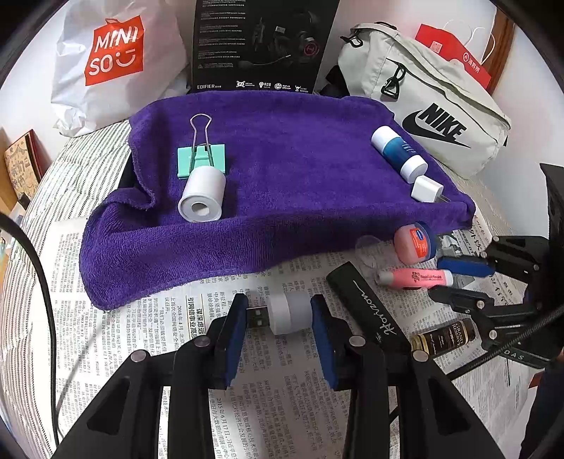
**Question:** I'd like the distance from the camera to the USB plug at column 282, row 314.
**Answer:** 0.107m

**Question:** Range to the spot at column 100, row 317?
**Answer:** 0.101m

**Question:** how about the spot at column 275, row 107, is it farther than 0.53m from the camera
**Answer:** Nope

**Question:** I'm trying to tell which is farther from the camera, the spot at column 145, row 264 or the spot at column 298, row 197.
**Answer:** The spot at column 298, row 197

